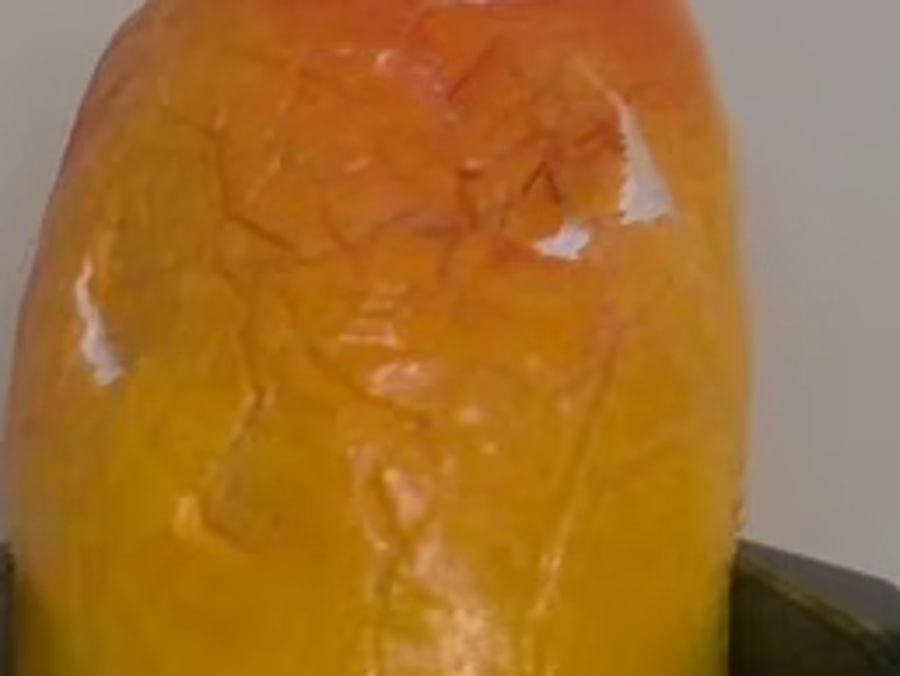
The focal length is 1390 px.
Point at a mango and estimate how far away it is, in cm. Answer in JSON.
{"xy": [376, 408], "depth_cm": 7.7}
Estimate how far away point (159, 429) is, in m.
0.080
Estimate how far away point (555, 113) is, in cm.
8.6
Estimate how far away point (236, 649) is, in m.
0.075
